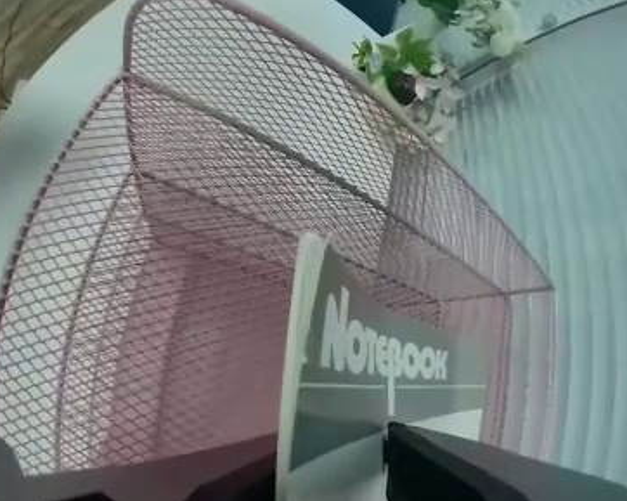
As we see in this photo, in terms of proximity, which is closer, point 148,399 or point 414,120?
point 148,399

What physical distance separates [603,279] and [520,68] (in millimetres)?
417

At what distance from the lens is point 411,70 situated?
39.3cm

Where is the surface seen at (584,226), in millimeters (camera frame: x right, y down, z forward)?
(287, -38, 192)

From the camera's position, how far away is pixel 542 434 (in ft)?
0.463

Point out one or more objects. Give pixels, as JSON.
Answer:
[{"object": "notebook", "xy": [368, 351]}, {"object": "mesh walls", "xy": [160, 193]}]

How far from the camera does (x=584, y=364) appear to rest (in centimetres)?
14.7

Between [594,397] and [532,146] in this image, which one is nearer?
[594,397]

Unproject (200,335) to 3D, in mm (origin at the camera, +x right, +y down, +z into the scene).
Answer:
(-104, 73, 225)

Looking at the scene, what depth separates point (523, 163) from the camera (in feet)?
0.940

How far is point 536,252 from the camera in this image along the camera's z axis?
23.5 cm

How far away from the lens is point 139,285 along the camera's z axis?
21.4cm

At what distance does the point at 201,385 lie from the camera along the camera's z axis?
0.213 meters

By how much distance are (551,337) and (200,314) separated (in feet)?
1.082

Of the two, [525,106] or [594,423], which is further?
[525,106]

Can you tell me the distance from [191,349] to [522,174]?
441mm

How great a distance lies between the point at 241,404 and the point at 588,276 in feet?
1.211

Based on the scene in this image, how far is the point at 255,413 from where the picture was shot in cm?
22.3
